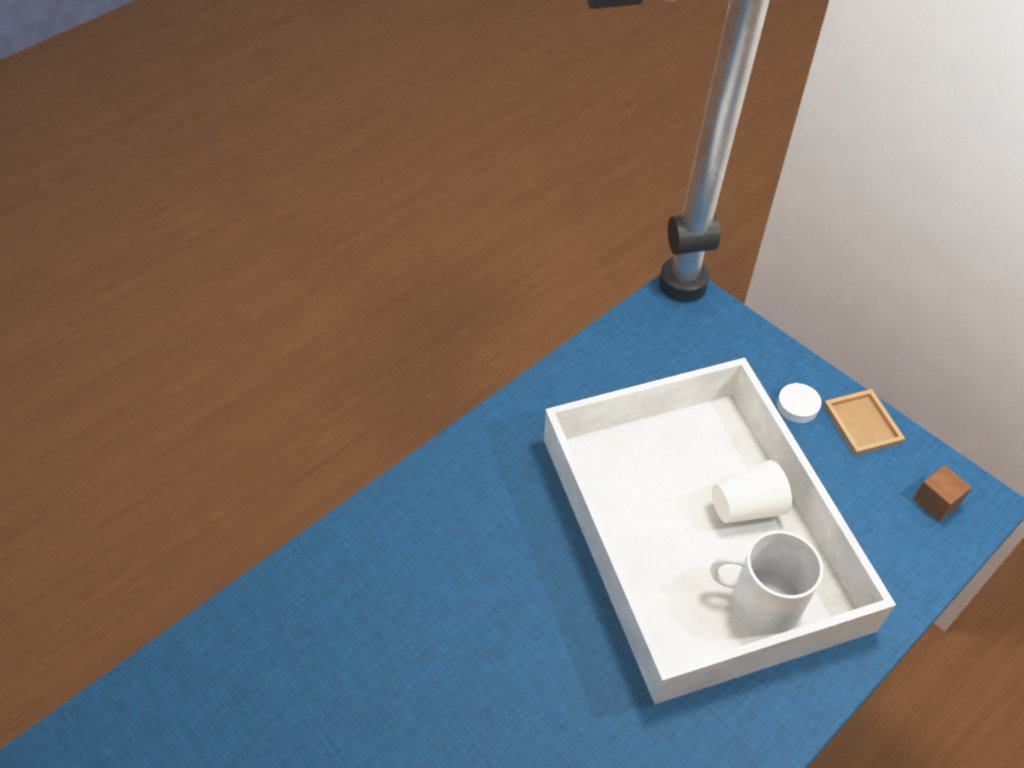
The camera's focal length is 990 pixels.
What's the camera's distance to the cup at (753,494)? It's roughly 4.2 ft from the lens.
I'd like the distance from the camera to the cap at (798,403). Roughly 4.7 ft from the viewpoint.
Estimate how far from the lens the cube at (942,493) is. Around 4.3 ft.
